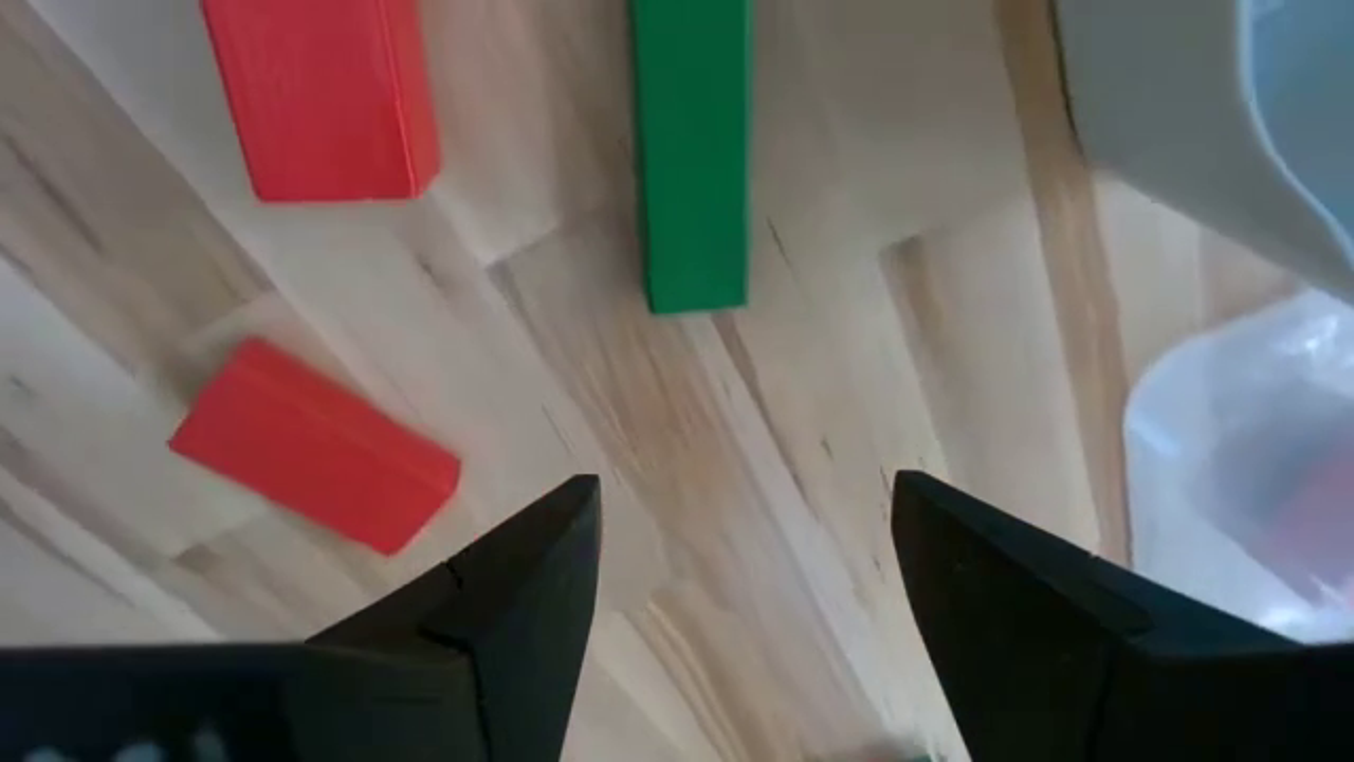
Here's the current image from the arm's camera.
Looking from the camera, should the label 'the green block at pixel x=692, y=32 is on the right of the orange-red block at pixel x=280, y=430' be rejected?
no

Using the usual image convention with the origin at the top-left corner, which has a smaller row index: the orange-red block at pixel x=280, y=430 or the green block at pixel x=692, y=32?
the green block

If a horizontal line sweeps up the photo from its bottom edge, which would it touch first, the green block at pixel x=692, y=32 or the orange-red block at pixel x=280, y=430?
the orange-red block

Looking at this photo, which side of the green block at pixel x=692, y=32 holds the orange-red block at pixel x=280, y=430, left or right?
left

